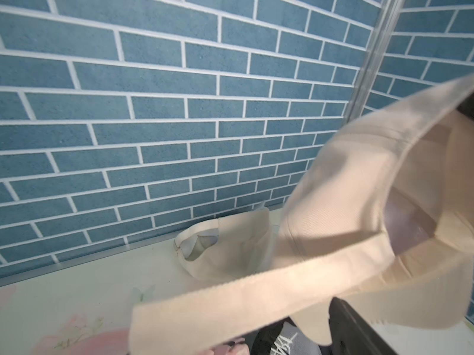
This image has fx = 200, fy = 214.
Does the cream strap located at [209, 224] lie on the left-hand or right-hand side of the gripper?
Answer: Left
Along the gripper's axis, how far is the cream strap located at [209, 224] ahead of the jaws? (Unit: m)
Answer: 0.22m
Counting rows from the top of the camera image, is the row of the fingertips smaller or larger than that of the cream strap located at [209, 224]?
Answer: Larger
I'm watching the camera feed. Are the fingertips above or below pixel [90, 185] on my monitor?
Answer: Below
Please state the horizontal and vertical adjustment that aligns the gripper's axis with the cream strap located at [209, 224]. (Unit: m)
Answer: 0.08m left; 0.12m down
